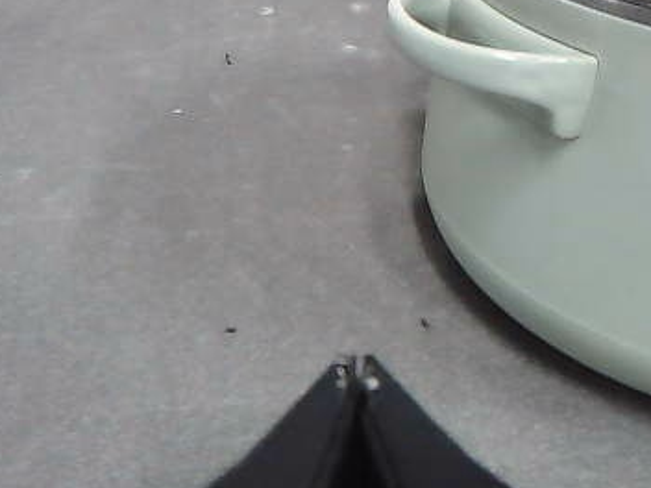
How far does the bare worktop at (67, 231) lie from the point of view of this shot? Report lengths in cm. 35.7
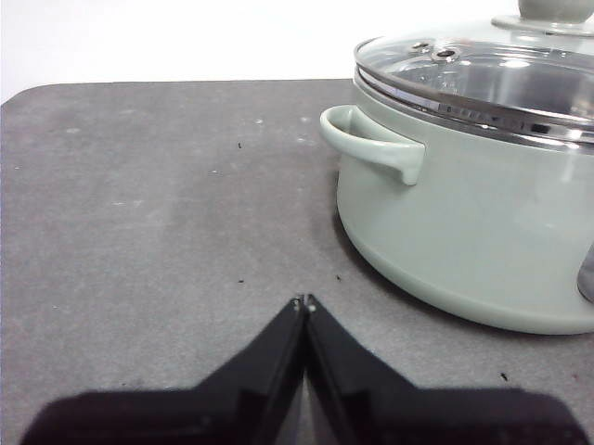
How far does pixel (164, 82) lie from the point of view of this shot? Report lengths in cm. 71.3
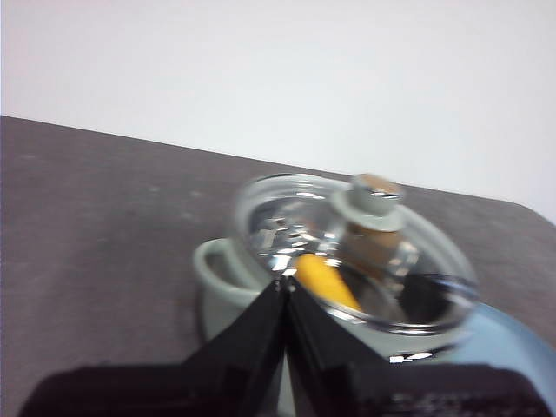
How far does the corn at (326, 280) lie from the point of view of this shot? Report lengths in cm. 38.3
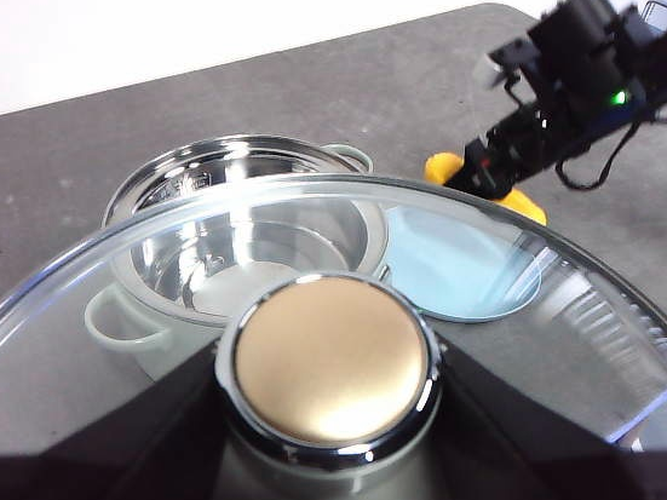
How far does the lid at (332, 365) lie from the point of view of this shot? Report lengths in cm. 9.6
